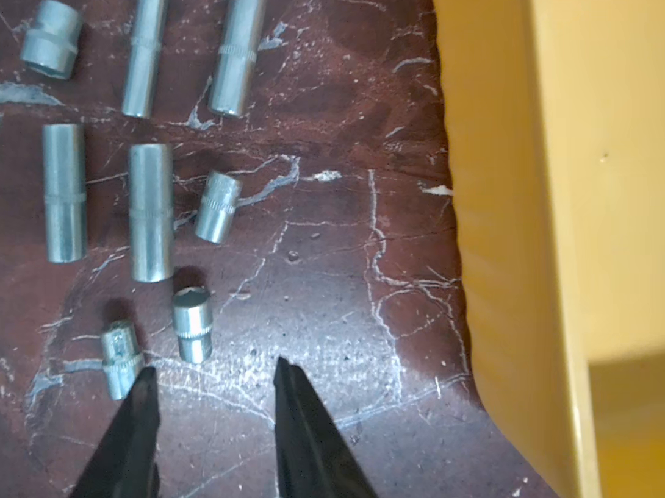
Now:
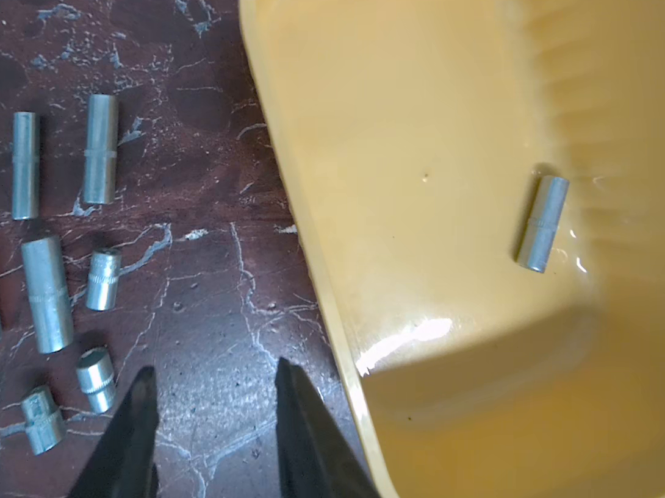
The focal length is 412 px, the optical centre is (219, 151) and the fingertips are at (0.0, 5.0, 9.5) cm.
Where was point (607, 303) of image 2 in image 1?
out of view
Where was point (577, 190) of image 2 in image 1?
out of view
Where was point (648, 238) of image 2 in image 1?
out of view
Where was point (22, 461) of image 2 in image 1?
[87, 403]
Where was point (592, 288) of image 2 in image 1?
out of view
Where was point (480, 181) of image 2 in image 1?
[662, 175]
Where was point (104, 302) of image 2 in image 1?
[219, 234]
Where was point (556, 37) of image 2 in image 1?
out of view
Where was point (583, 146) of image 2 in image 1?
out of view
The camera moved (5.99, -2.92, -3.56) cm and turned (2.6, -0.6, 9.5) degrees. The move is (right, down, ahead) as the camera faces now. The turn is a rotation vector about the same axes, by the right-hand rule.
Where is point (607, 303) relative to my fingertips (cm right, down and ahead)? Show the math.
Match in image 1: out of view, so can't triangulate
Estimated depth ~ 20.3 cm
Right of the camera ~ 19.2 cm
Down from the camera ~ 7.1 cm
From the fingertips = (right, down, depth) - fingertips = (19.2, 7.1, 20.3) - (0.0, 5.0, 9.5) = (19.2, 2.1, 10.8) cm
Is that point where the fingertips would close? no
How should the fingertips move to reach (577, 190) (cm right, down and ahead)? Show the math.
Match in image 1: out of view, so can't triangulate
Estimated depth ~ 20.7 cm
Right of the camera ~ 18.1 cm
Down from the camera ~ 1.8 cm
From the fingertips = (right, down, depth) - fingertips = (18.1, 1.8, 20.7) - (0.0, 5.0, 9.5) = (18.1, -3.2, 11.2) cm
Is that point where the fingertips would close? no
